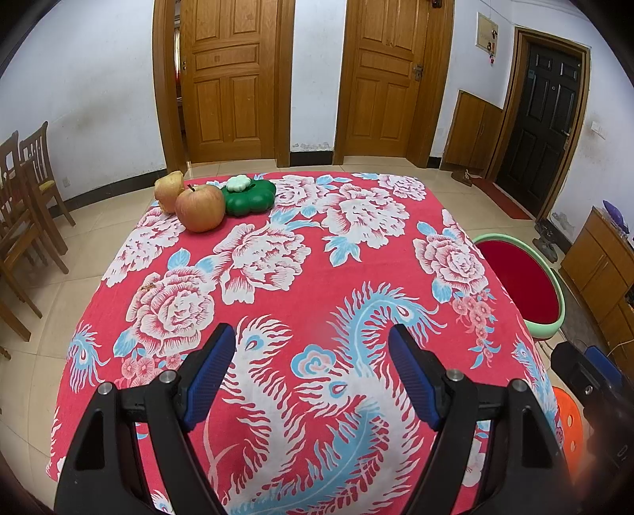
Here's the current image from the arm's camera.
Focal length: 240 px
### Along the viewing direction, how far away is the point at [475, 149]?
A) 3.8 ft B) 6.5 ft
B

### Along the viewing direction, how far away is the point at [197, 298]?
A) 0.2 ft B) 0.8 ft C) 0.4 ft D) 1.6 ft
B

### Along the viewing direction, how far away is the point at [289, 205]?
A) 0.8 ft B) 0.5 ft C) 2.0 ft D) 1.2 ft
D

